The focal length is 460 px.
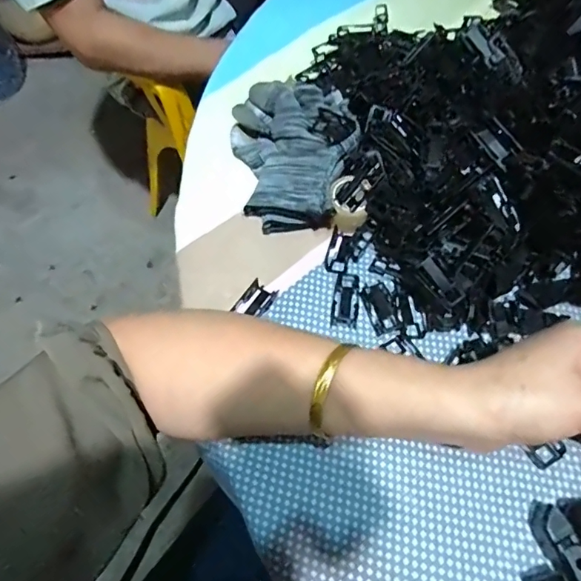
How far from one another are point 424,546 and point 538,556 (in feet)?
0.207

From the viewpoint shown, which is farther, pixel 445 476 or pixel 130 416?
pixel 445 476

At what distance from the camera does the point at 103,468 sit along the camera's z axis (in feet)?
0.729

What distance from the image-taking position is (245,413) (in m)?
0.256

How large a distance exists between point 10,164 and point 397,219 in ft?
5.929

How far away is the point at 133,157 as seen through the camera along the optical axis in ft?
5.341

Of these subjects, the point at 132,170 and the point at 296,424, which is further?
the point at 132,170

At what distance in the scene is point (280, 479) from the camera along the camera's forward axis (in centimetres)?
27.4

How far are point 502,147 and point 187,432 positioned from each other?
0.288 metres

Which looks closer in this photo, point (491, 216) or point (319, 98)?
point (491, 216)

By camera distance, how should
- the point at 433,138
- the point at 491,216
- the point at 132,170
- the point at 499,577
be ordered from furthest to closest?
1. the point at 132,170
2. the point at 433,138
3. the point at 491,216
4. the point at 499,577

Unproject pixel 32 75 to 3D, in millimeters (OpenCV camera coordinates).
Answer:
(-1050, -876, 1962)

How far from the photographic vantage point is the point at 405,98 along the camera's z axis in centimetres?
36.6

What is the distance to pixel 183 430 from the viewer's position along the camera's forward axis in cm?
26.7

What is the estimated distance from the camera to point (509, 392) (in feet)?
0.692

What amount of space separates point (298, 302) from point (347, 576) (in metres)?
0.177

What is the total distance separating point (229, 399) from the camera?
0.830ft

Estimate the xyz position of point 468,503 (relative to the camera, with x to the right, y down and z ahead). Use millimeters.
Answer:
(105, 126, 259)

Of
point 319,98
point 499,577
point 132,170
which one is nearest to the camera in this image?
point 499,577

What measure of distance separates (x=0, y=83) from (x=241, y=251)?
210.3cm

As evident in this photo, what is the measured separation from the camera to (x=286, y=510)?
0.265 meters

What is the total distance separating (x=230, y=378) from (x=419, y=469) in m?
0.129

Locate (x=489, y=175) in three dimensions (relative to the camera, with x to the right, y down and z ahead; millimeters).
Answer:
(138, -79, 317)
